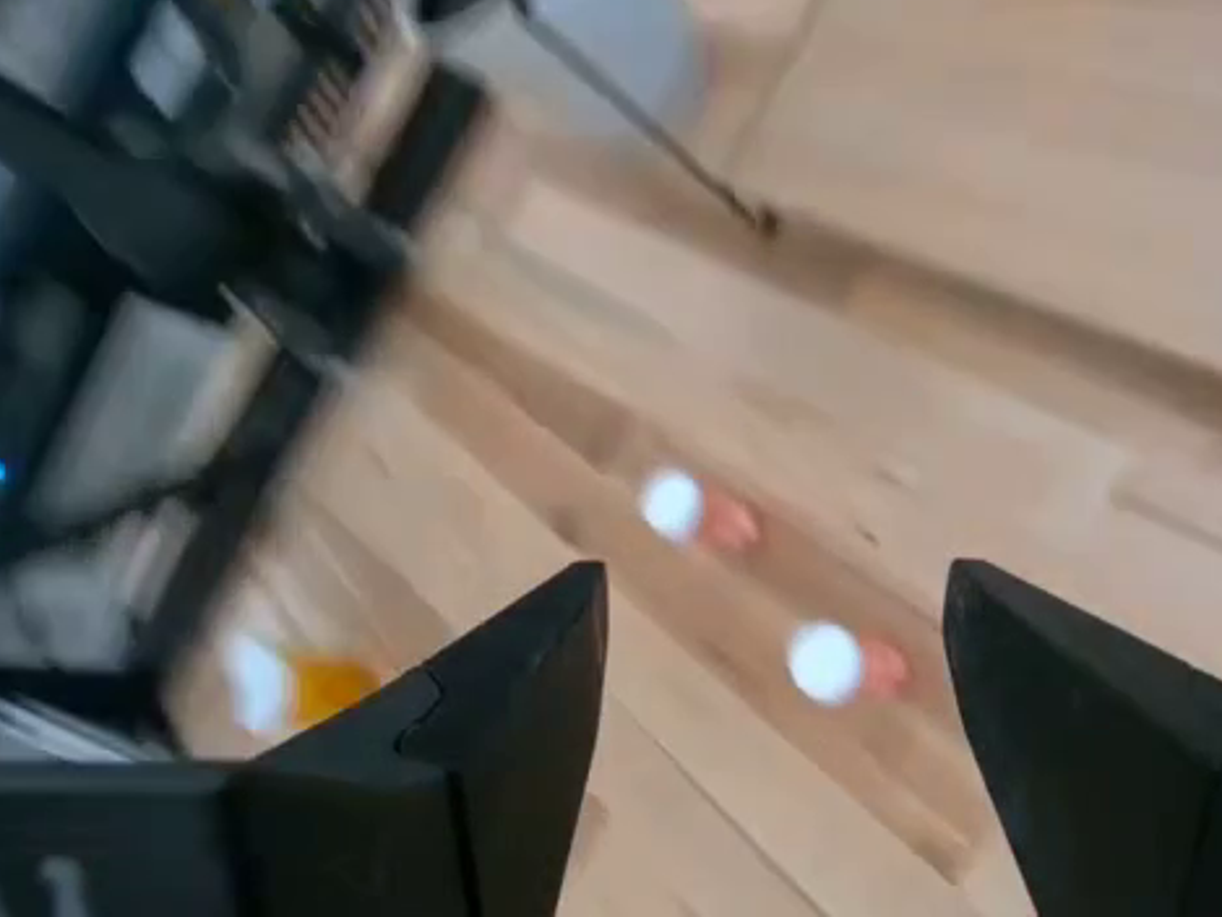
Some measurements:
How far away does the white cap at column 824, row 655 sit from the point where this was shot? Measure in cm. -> About 30.4 centimeters.
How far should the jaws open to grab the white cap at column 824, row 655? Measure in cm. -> About 2.6 centimeters.
